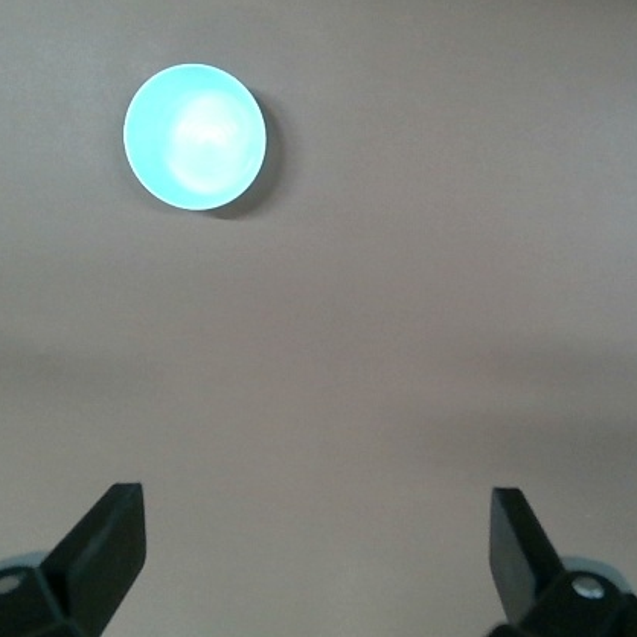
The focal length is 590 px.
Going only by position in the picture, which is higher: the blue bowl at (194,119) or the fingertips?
In the picture, the blue bowl at (194,119) appears higher than the fingertips.
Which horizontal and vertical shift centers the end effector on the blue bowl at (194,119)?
It needs 0.136 m left and 0.165 m up.
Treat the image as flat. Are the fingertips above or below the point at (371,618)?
The fingertips appear above the point at (371,618) in the image.
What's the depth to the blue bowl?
Somewhere near 0.526 m.
